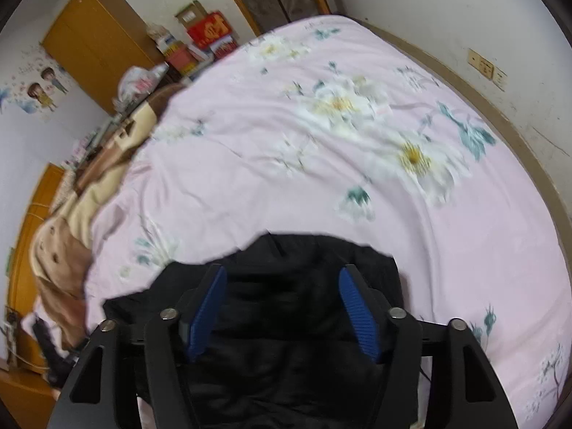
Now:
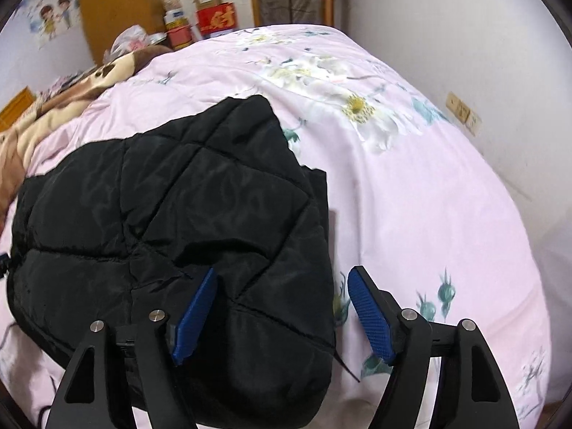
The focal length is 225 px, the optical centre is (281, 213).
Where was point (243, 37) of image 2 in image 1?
[252, 52]
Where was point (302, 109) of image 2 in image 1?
[364, 166]
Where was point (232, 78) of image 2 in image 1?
[275, 123]
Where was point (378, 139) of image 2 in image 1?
[437, 192]
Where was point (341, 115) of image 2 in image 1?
[403, 174]
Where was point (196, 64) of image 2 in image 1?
[223, 104]
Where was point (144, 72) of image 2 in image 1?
[169, 119]
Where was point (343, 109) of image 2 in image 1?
[400, 157]
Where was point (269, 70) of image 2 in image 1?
[307, 105]
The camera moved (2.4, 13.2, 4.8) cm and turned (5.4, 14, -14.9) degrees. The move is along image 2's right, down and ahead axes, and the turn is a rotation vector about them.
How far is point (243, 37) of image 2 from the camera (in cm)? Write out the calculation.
Same point in image 1: (252, 52)
Lens distortion: too large to triangulate
Depth by eye ≈ 74.7 cm
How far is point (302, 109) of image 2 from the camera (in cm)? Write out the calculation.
Same point in image 1: (364, 166)
Lens distortion: too large to triangulate
Depth by eye ≈ 30.0 cm
